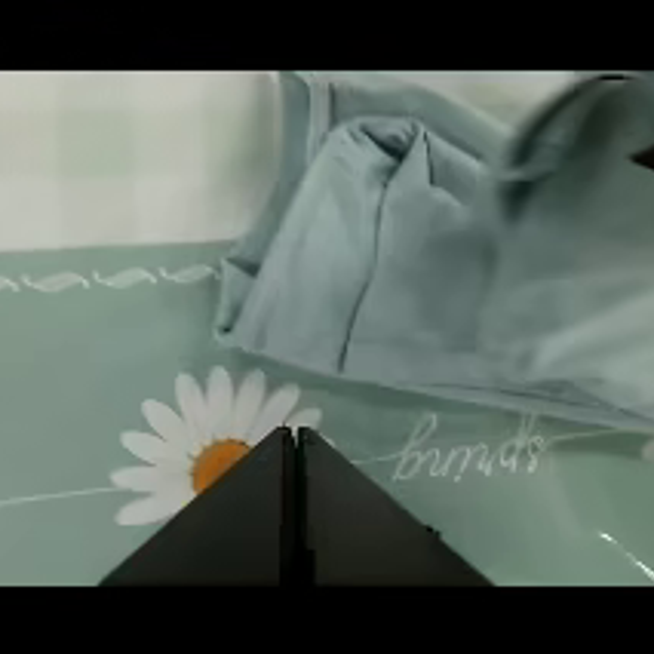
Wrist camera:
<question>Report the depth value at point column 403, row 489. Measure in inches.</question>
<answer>16.4 in</answer>
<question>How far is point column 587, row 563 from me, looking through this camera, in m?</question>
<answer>0.444 m</answer>
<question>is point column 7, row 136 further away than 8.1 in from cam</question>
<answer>yes</answer>
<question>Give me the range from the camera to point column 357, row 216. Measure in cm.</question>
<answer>42.0 cm</answer>
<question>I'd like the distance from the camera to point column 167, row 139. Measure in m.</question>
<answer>0.402 m</answer>
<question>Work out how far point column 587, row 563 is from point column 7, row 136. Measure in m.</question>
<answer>0.407 m</answer>
